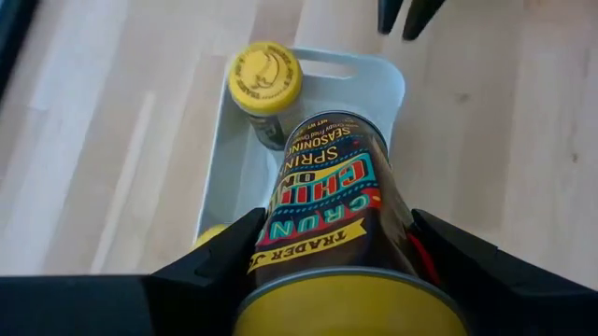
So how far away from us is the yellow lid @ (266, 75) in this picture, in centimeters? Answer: 20 centimeters.
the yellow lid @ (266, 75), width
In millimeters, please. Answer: 48 millimeters.
